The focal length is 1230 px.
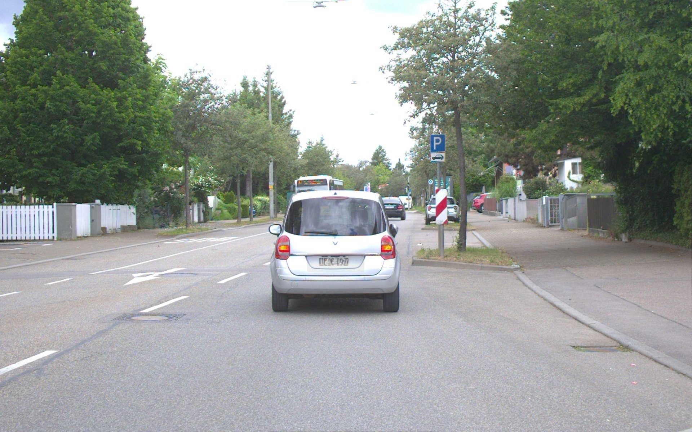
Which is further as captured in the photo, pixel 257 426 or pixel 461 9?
pixel 461 9

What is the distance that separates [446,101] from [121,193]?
27.1 m

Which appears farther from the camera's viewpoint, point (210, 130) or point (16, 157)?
point (210, 130)

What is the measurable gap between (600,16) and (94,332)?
18.9 m

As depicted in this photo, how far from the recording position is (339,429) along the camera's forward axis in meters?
8.12

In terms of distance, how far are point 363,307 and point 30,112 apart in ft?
108

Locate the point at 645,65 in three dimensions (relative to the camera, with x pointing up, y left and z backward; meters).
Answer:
(2.84, -5.90, -24.13)

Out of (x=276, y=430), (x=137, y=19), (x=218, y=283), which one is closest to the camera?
(x=276, y=430)

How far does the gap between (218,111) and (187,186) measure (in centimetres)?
1224

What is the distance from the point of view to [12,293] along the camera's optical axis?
2086 cm

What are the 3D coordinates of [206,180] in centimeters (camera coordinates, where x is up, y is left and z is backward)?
(182, 801, -7209)

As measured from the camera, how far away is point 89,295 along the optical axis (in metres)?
19.7

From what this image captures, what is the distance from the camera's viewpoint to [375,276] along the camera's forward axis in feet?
49.0

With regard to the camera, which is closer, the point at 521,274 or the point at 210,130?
the point at 521,274

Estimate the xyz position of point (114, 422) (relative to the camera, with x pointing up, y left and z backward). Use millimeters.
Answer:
(-1447, 1583, -8520)

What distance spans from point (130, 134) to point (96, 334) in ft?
119

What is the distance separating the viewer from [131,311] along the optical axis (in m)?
16.3

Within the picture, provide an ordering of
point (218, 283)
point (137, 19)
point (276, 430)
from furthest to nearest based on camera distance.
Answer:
point (137, 19) > point (218, 283) > point (276, 430)

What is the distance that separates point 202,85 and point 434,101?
2747cm

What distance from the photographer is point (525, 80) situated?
89.2 feet

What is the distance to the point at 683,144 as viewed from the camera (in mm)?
25994

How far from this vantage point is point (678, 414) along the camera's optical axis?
28.9 ft

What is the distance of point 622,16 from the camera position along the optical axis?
2444 centimetres
